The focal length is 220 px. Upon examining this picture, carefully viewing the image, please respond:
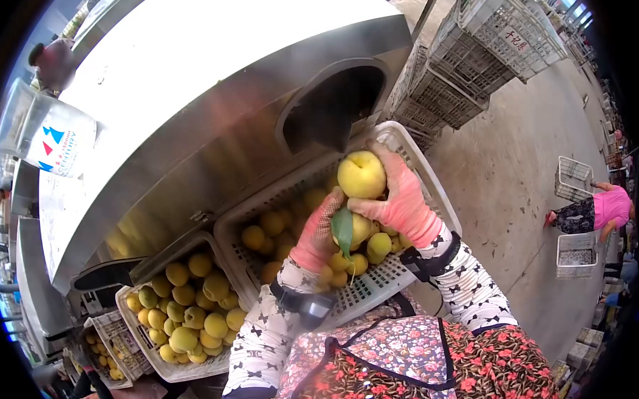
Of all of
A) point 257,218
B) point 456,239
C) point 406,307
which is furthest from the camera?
point 257,218

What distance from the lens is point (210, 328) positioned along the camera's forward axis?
47.5 cm

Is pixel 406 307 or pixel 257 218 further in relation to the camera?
pixel 257 218

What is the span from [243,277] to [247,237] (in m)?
0.132

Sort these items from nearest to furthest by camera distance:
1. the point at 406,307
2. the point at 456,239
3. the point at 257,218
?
1. the point at 456,239
2. the point at 406,307
3. the point at 257,218

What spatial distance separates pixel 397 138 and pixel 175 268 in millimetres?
711

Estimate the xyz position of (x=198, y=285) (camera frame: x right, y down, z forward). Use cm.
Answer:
(-36.8, 26.1, 55.5)

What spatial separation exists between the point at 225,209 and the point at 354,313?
37.7cm

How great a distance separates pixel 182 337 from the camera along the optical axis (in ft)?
1.471

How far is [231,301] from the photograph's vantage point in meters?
0.527

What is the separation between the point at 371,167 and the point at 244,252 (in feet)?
1.401

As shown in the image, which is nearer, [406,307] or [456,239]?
[456,239]

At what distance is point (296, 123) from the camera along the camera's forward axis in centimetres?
37.4

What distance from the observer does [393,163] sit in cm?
29.2

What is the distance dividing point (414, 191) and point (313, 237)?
162mm

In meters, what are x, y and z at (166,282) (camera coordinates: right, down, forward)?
(-0.475, 0.254, 0.521)

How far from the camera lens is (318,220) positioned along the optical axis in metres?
0.322

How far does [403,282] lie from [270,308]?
0.309m

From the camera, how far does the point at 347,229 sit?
311mm

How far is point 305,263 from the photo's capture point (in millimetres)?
330

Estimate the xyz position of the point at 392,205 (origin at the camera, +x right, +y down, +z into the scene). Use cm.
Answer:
(10.2, 0.8, 29.1)

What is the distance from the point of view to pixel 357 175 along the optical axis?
0.963 feet
